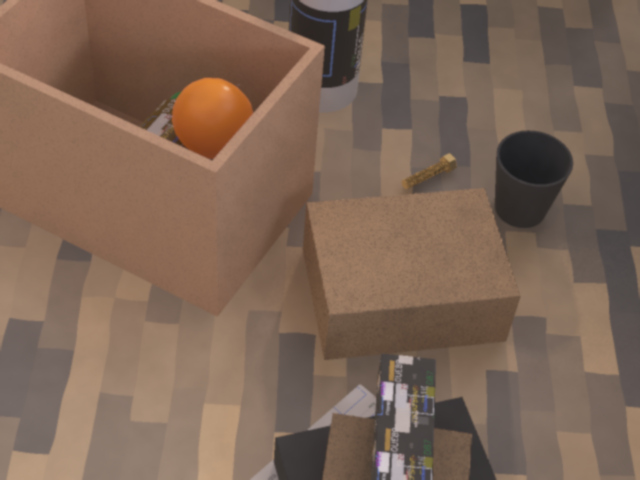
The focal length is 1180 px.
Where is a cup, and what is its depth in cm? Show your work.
Position in the image: (533, 167)
Edge pixels: (531, 226), (535, 131)
Apparent size = sqrt((535 - 531)^2 + (226 - 131)^2) = 95 px
Real size: about 10.5 cm
Distance from the camera = focal length * real size / apparent size = 1180 * 10.5 / 95 = 130.4 cm
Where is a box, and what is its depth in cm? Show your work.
Position in the image: (407, 273)
Edge pixels: (309, 282), (508, 261)
Apparent size = sqrt((508 - 309)^2 + (282 - 261)^2) = 200 px
Real size: about 20.4 cm
Distance from the camera = focal length * real size / apparent size = 1180 * 20.4 / 200 = 120.4 cm
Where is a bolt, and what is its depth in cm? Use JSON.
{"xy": [431, 171], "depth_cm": 134.7}
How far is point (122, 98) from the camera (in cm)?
137.3
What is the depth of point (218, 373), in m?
1.17
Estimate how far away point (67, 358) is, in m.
1.18
